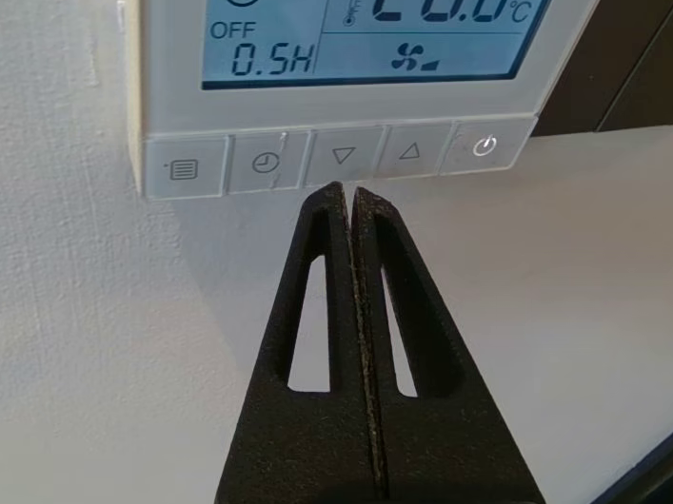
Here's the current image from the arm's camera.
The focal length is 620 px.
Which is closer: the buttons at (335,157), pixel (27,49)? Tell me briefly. Pixel (27,49), by the look of it.
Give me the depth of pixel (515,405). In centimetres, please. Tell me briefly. Close to 31.9 cm.
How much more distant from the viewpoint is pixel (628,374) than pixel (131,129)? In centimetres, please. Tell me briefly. by 23.7 cm
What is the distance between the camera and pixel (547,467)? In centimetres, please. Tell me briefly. Maybe 43.4 cm.
